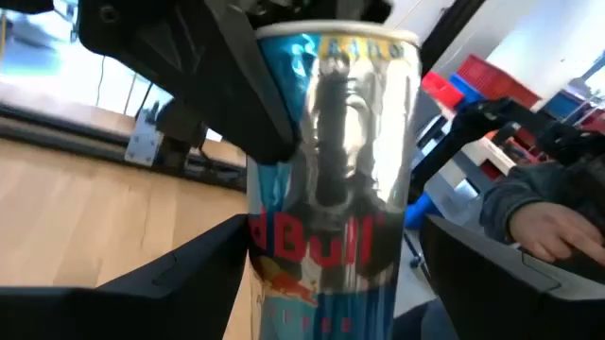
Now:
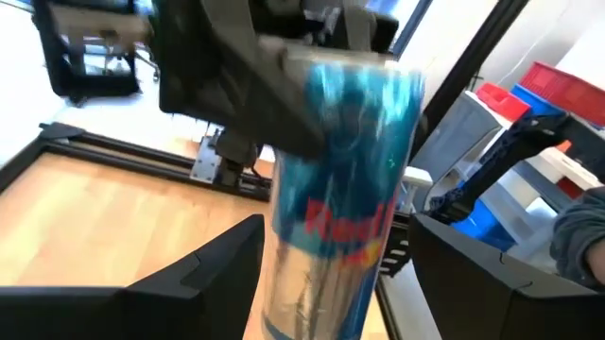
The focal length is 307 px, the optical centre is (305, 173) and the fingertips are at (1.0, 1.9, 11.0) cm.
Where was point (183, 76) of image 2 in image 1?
[122, 9]
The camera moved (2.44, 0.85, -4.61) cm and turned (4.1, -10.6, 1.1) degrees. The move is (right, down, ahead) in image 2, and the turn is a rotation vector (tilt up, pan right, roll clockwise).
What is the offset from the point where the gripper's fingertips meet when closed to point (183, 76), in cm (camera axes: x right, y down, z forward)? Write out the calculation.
Match in image 1: (122, 9)
Lens distortion: small
Corrected for the turn = (122, 9) rotated by (-4.1, 10.6, -1.1) degrees = (194, 51)
Disparity in y = 51 - 76 = -25 px
Pixels from centre = 51 - 173 = -122 px
Depth = (focal length · move down - pixels from centre · move ahead) / disparity = (307 · 0.85 - (-122) · (-4.61)) / (-25) = (260.95 - 562.42) / (-25) = -301.47 / (-25) = 12.1 cm
Right of the camera = (x - centre x) · depth / focal length = (183 - 305) · 12.1 / 307 = -4.8 cm
Down from the camera = (y - centre y) · depth / focal length = (76 - 173) · 12.1 / 307 = -3.8 cm
From the fingertips = (right, down, depth) - fingertips = (-4.8, -3.8, 12.1) - (1.0, 1.9, 11.0) = (-5.8, -5.7, 1.1) cm
Would the fingertips close on that exact spot? no
